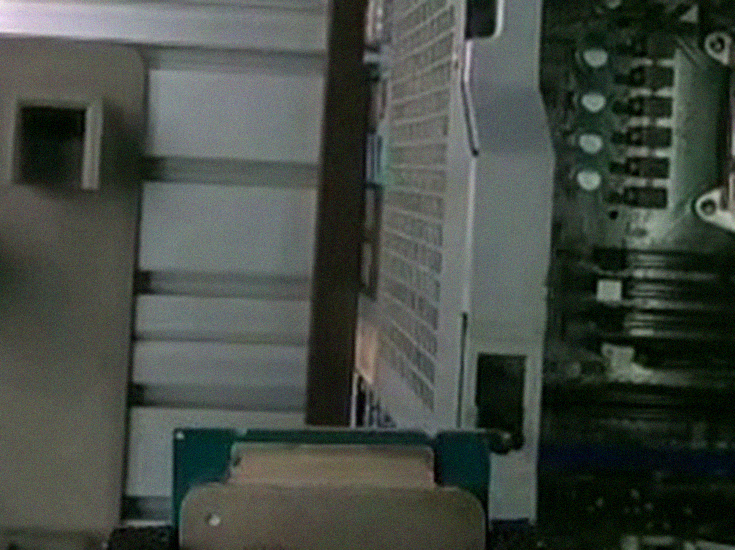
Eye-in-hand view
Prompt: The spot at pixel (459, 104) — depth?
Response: ~8.9 inches

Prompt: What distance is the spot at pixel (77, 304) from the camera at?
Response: ~14.5 inches

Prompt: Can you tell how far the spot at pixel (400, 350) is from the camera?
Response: ~11.4 inches

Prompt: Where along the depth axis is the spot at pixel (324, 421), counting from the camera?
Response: ~14.7 inches

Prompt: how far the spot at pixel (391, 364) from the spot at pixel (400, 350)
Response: ~0.6 inches

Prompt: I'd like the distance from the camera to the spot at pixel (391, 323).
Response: ~12.1 inches

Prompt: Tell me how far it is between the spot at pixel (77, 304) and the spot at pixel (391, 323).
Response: ~4.8 inches

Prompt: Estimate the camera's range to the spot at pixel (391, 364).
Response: ~12.0 inches

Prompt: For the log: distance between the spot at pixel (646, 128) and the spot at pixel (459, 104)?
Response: ~6.5 inches

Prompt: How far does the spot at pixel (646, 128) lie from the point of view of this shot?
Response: ~14.7 inches

